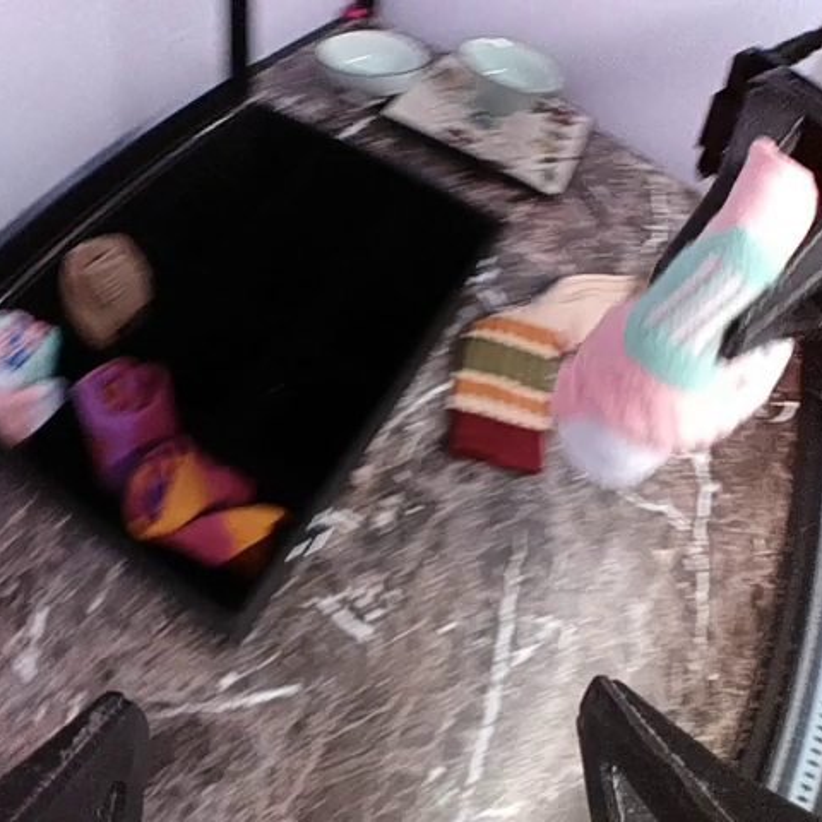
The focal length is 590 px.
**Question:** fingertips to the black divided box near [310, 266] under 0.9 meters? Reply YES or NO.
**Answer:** YES

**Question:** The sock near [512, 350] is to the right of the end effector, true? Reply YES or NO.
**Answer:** YES

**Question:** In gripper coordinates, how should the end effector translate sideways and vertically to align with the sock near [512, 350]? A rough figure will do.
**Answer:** 0.12 meters to the right; 0.05 meters down.

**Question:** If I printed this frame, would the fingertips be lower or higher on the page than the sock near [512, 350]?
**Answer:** Lower.

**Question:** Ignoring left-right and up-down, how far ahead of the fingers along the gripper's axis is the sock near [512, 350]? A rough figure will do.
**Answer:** Approx. 0.37 meters.

